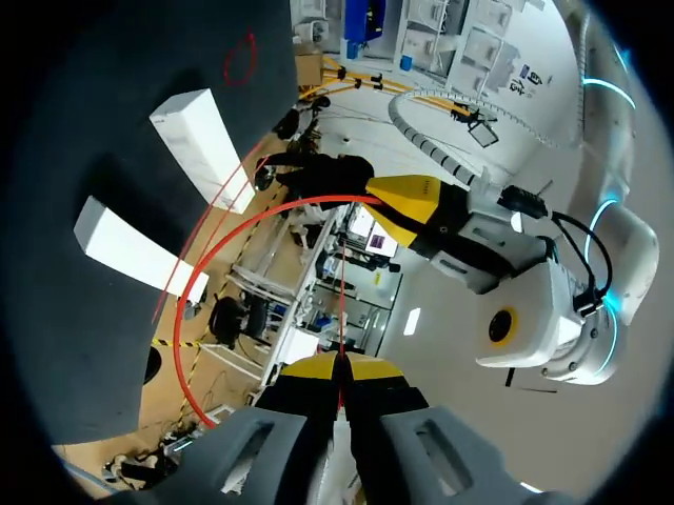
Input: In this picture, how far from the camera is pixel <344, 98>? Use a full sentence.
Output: Measured from the camera, pixel <344, 98> is 2.02 m away.
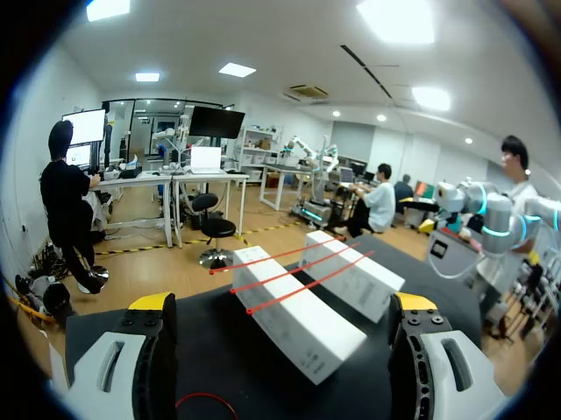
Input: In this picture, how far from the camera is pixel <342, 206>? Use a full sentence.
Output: Measured from the camera, pixel <342, 206> is 2.80 m away.
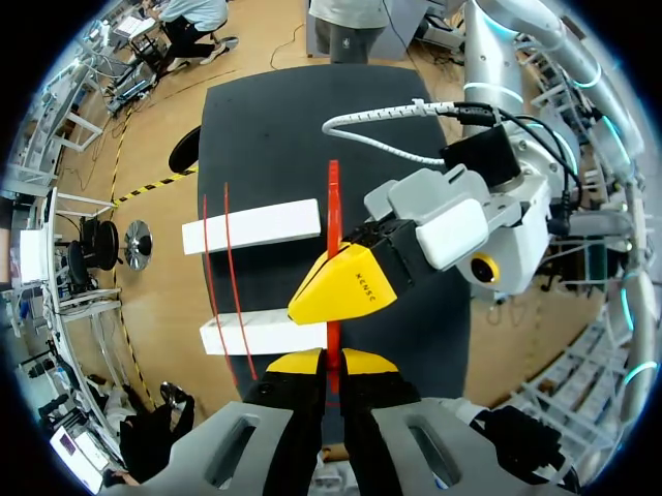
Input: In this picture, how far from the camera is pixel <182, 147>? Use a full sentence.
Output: Measured from the camera, pixel <182, 147> is 0.57 m away.
